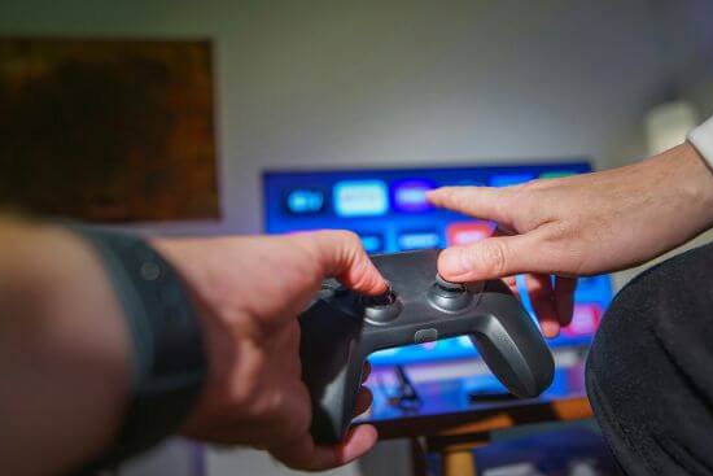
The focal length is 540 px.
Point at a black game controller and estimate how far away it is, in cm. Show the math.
Position in the image: (411, 323)
Opposite edges: (300, 349), (530, 318)
Size in the image = √((530 − 300)² + (349 − 318)²) = 232 px
Physical size ≈ 14.1 cm
Depth = focal length × physical size ÷ size in the image = 540 × 14.1 ÷ 232 = 32.8 cm
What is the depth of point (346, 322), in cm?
31.3
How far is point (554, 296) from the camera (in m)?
0.460
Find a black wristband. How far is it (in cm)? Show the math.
Position in the image: (151, 340)
Opposite edges: (138, 239), (163, 436)
Size in the image = √((163 − 138)² + (436 − 239)²) = 199 px
Physical size ≈ 6.9 cm
Depth = focal length × physical size ÷ size in the image = 540 × 6.9 ÷ 199 = 18.7 cm
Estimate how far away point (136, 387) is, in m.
0.182
